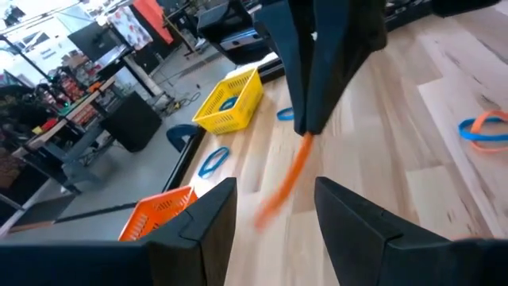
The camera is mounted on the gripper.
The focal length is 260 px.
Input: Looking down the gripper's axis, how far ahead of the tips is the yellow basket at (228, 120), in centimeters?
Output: Roughly 38.7 cm.
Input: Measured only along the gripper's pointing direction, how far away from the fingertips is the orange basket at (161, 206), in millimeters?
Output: Around 234 mm forward.
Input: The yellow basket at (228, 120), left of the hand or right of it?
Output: Left!
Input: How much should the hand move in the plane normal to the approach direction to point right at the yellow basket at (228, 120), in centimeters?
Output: Move 6.5 cm left and 6.9 cm down.
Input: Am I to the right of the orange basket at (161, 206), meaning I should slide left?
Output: Yes.
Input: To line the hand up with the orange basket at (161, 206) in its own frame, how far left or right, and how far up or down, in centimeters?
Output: The gripper should go 15.3 cm left and 16.4 cm down.
